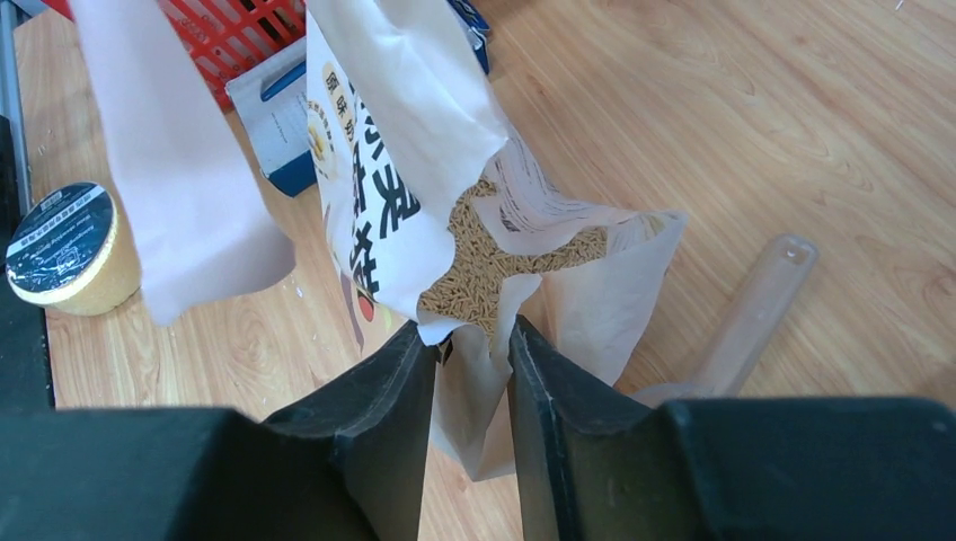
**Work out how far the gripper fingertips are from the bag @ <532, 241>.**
approx. 0.037 m

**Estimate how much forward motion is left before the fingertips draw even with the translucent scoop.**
approx. 0.039 m

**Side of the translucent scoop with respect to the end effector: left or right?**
right

